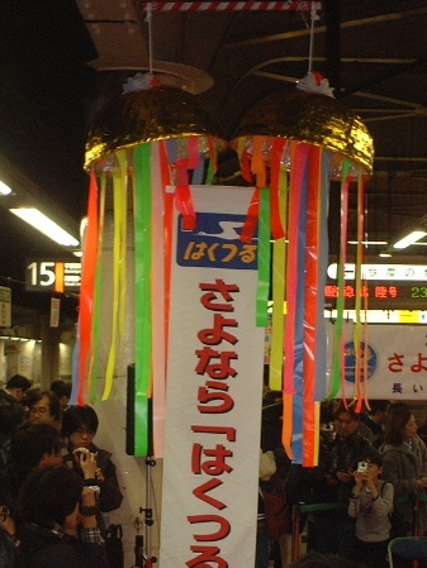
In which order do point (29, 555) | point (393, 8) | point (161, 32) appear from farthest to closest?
1. point (393, 8)
2. point (161, 32)
3. point (29, 555)

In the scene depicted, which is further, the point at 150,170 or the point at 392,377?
the point at 392,377

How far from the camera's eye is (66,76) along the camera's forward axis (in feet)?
25.8

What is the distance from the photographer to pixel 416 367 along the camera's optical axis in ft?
20.3

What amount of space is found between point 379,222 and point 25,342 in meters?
9.28

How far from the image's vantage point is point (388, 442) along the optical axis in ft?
23.5

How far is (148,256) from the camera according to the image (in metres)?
3.39

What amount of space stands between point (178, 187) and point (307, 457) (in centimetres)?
125

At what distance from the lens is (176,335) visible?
3.33 metres

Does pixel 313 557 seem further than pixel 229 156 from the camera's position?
No

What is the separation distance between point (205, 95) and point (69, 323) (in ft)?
38.4

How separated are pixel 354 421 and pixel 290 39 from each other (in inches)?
179

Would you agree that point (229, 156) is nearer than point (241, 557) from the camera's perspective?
No

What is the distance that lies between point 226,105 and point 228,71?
0.37m

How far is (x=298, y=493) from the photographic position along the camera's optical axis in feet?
22.3

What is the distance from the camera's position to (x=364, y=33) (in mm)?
9074

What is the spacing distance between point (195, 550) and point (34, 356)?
59.4ft

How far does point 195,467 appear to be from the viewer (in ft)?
10.7

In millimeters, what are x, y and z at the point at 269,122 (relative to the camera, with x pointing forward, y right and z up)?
(2902, 201, 581)

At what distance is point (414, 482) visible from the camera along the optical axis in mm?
6801

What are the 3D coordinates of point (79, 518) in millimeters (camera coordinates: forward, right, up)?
(3948, -680, -1186)

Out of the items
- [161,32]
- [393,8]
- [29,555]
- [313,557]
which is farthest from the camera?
[393,8]

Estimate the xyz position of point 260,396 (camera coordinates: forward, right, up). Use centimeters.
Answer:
(335, 20, -48)
